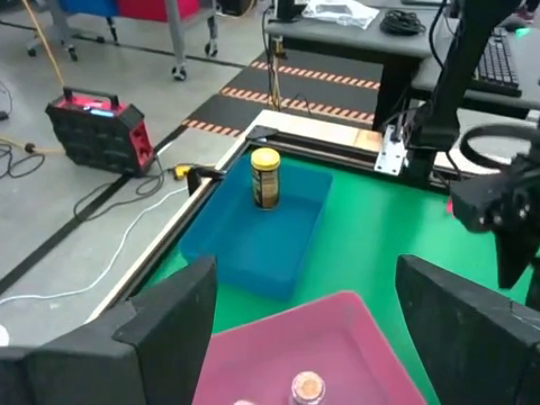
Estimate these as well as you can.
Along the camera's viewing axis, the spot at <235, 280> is 546 millimeters out.
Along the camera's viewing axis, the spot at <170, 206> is 1949 millimeters out.
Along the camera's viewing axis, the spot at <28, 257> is 1711 millimeters out.
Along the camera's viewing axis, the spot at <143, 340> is 61 millimeters out.
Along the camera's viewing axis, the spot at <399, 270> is 103 millimeters out.
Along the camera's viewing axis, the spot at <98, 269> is 1649 millimeters out.
